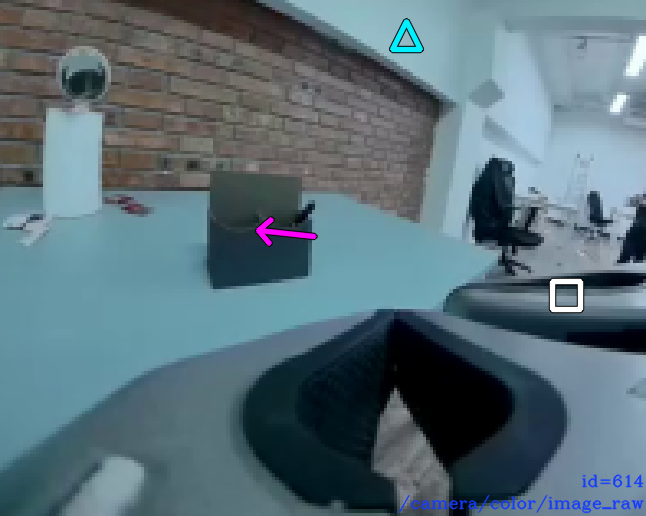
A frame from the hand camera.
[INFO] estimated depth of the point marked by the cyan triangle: 0.901 m.
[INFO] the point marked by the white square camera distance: 0.066 m.
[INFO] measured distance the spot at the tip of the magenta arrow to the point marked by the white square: 0.372 m.
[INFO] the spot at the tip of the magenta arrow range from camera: 0.392 m.
